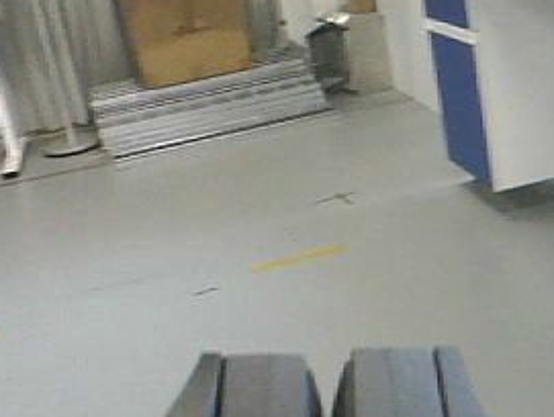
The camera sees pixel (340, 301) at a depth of 2.5 m.
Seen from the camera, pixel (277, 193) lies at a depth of 3.4 m.
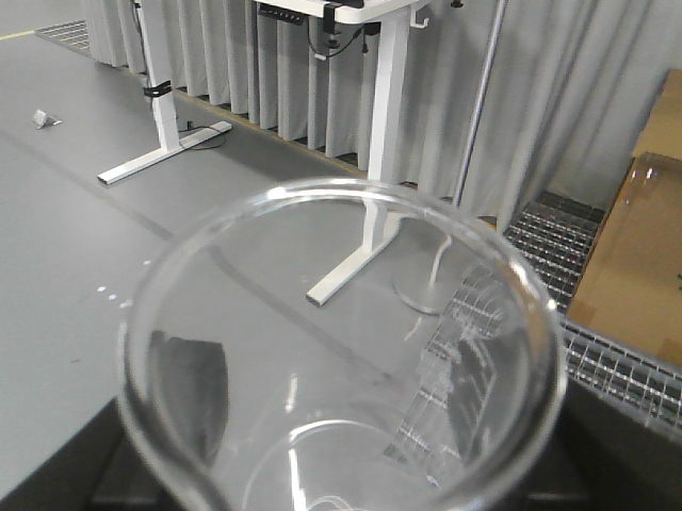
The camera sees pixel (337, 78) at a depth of 2.1 m.
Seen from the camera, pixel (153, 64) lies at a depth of 2.0 m.
